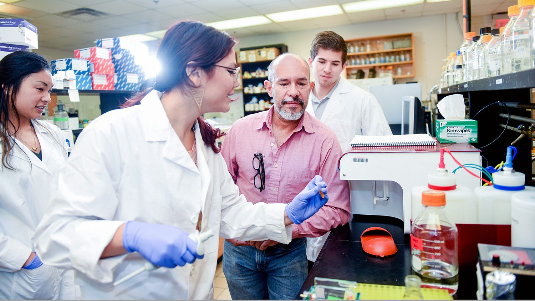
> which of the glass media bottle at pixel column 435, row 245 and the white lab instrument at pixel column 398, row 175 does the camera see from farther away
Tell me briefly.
The white lab instrument is the farther one.
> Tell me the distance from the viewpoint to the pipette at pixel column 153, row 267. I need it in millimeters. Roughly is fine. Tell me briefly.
The depth is 936mm.
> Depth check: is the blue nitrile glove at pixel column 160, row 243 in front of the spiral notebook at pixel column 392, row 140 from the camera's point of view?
Yes
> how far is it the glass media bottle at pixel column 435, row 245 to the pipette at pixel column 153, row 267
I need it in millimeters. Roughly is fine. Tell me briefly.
Around 619mm.
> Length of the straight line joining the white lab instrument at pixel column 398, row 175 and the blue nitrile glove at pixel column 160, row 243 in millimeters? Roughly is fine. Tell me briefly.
Around 674mm.
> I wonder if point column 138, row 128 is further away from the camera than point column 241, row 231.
No
